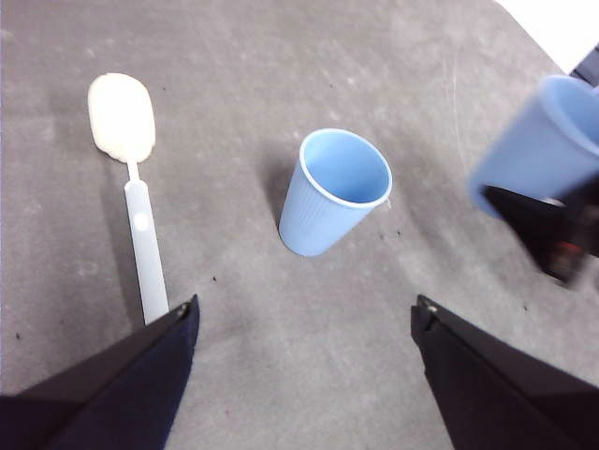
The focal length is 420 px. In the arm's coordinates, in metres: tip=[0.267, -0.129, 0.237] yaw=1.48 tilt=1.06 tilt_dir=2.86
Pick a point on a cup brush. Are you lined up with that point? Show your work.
Cup brush: at (135, 216)
Going straight down, the gripper lands: below the image
Offset right in the image ≈ -0.088 m
Offset up in the image ≈ 0.169 m
Image right, in the arm's axes = (cos(yaw), sin(yaw)) = (cos(1.48), sin(1.48)) = (0.091, 0.996)
Image up, in the arm's axes = (-sin(yaw), cos(yaw)) = (-0.996, 0.091)
Move = offset right · image right + offset up · image up = -0.088 · (0.091, 0.996) + 0.169 · (-0.996, 0.091) = (-0.176, -0.072) m
Target = tip + move = (0.267, -0.129) + (-0.176, -0.072) = (0.091, -0.201) m
Distance to move = √((-0.176)² + (-0.072)²) = 0.190 m
Lined up (within 0.02 m)? 0.190 ≥ 0.02, so no
